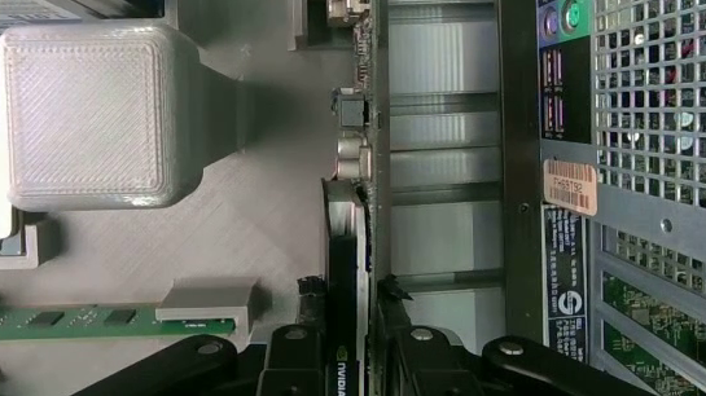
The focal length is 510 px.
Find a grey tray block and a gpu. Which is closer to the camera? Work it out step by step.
Grey tray block: at (88, 117), depth ≈ 7.5 cm
Gpu: at (351, 210), depth ≈ 14.2 cm
Depths: 7.5 < 14.2
Closer to the camera: grey tray block
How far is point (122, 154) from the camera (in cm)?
7.6
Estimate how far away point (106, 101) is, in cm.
7.5
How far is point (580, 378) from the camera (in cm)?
8.9
